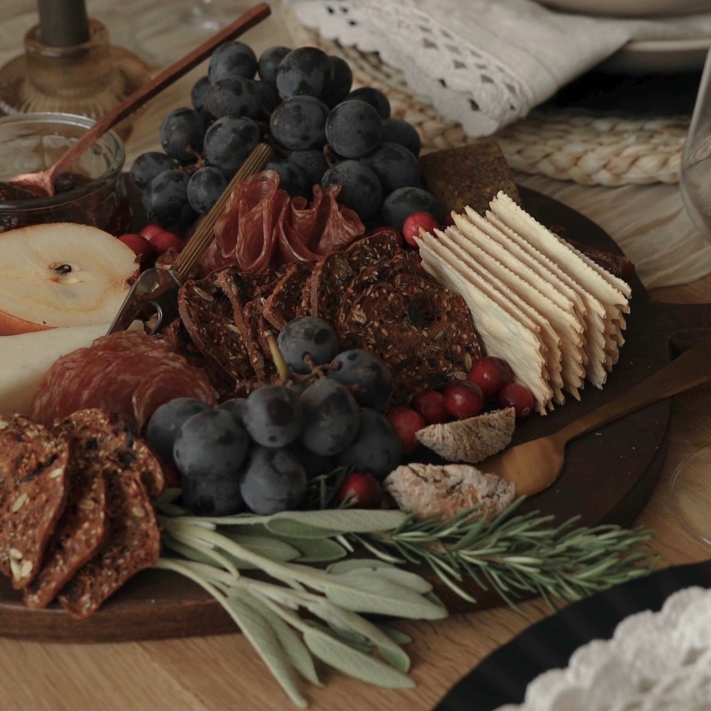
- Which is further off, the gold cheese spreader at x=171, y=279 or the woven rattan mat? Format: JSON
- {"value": "woven rattan mat"}
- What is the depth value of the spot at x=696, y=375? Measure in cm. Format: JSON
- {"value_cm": 63}
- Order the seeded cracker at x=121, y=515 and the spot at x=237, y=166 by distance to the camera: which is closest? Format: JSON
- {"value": "seeded cracker at x=121, y=515"}
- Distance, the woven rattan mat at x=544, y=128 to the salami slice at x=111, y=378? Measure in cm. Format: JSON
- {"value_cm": 33}
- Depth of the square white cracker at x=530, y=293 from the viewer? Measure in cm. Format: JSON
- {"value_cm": 62}
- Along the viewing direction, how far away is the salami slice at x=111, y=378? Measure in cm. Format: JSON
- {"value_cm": 60}
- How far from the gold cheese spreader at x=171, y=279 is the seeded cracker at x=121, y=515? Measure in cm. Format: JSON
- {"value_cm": 15}
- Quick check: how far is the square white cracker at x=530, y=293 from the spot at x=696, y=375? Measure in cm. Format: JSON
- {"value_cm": 8}
